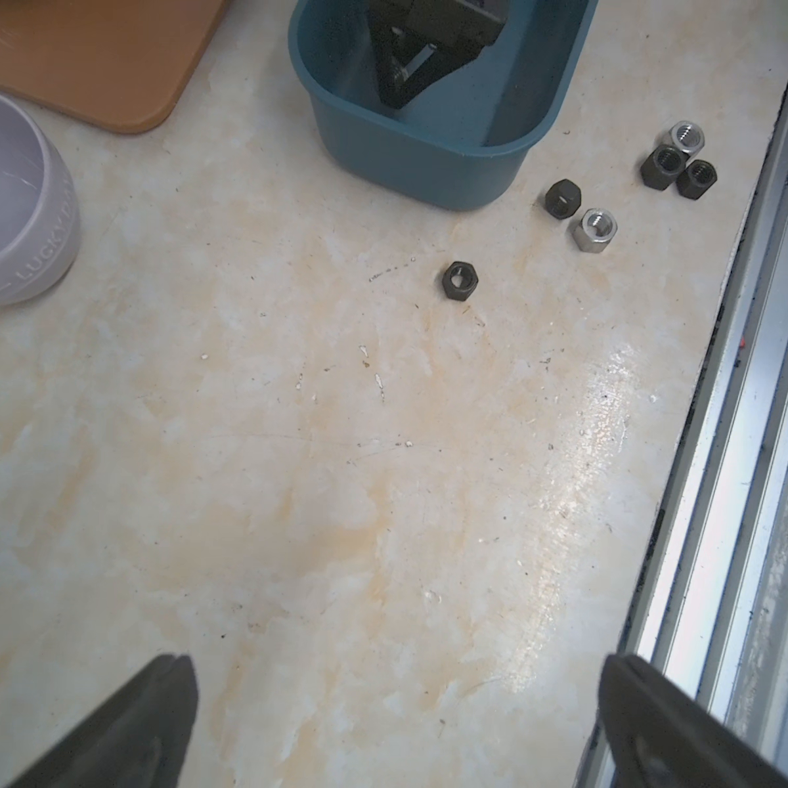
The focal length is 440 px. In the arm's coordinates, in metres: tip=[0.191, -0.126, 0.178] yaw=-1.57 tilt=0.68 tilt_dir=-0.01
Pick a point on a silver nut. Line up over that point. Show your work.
Silver nut: at (594, 231)
Spot straight below the gripper: (382, 574)
Offset right in the image ≈ 0.146 m
Offset up in the image ≈ 0.210 m
Image right, in the arm's axes = (cos(yaw), sin(yaw)) = (cos(-1.57), sin(-1.57)) = (0.001, -1.000)
Image up, in the arm's axes = (-sin(yaw), cos(yaw)) = (1.000, 0.001)
Move = offset right · image right + offset up · image up = 0.146 · (0.001, -1.000) + 0.210 · (1.000, 0.001) = (0.210, -0.146) m
Target = tip + move = (0.191, -0.126) + (0.210, -0.146) = (0.401, -0.272) m
Distance to move = √(0.210² + (-0.146)²) = 0.256 m
Lined up already (within 0.02 m)? 0.256 ≥ 0.02, so no
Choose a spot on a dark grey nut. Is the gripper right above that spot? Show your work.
Dark grey nut: at (458, 277)
Spot straight below the gripper: (382, 574)
Offset right in the image ≈ 0.052 m
Offset up in the image ≈ 0.178 m
Image right, in the arm's axes = (cos(yaw), sin(yaw)) = (cos(-1.57), sin(-1.57)) = (0.001, -1.000)
Image up, in the arm's axes = (-sin(yaw), cos(yaw)) = (1.000, 0.001)
Move = offset right · image right + offset up · image up = 0.052 · (0.001, -1.000) + 0.178 · (1.000, 0.001) = (0.178, -0.052) m
Target = tip + move = (0.191, -0.126) + (0.178, -0.052) = (0.369, -0.178) m
Distance to move = √(0.178² + (-0.052)²) = 0.185 m
Lined up (within 0.02 m)? 0.185 ≥ 0.02, so no
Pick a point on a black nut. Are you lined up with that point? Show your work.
Black nut: at (664, 165)
Spot straight below the gripper: (382, 574)
Offset right in the image ≈ 0.200 m
Offset up in the image ≈ 0.258 m
Image right, in the arm's axes = (cos(yaw), sin(yaw)) = (cos(-1.57), sin(-1.57)) = (0.001, -1.000)
Image up, in the arm's axes = (-sin(yaw), cos(yaw)) = (1.000, 0.001)
Move = offset right · image right + offset up · image up = 0.200 · (0.001, -1.000) + 0.258 · (1.000, 0.001) = (0.258, -0.200) m
Target = tip + move = (0.191, -0.126) + (0.258, -0.200) = (0.449, -0.326) m
Distance to move = √(0.258² + (-0.200)²) = 0.326 m
Lined up (within 0.02 m)? 0.326 ≥ 0.02, so no
